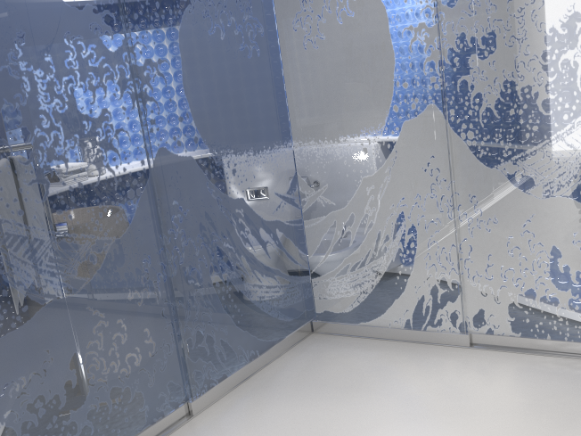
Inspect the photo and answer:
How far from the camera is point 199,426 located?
137 inches

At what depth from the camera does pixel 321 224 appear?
13.8ft

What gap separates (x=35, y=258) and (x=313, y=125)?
5.56ft

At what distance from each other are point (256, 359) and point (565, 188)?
1.71 metres

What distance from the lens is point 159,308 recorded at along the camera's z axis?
3439 mm

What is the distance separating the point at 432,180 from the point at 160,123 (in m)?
1.31

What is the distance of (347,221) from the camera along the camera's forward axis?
13.5ft

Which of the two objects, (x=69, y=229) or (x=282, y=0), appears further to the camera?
(x=282, y=0)

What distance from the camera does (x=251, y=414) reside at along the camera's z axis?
11.6ft

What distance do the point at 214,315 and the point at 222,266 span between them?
9.3 inches

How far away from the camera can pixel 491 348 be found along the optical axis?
386 centimetres

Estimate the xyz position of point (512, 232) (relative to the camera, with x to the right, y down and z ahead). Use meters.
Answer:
(1.04, 0.07, 3.66)

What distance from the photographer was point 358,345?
4.15m

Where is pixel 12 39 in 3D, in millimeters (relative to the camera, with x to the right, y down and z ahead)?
(-969, -621, 2830)

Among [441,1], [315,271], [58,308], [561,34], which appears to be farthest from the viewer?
[315,271]

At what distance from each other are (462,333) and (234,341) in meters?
1.13

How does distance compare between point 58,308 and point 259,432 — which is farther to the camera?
point 259,432

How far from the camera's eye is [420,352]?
394cm

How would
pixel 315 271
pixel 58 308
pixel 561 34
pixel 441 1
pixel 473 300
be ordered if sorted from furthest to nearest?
1. pixel 315 271
2. pixel 473 300
3. pixel 441 1
4. pixel 561 34
5. pixel 58 308

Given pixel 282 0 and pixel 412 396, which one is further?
pixel 282 0

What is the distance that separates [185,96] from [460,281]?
5.18 feet

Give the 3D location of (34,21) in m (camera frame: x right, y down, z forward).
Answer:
(-0.92, -0.70, 2.91)

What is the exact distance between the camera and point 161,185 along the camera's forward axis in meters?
3.41
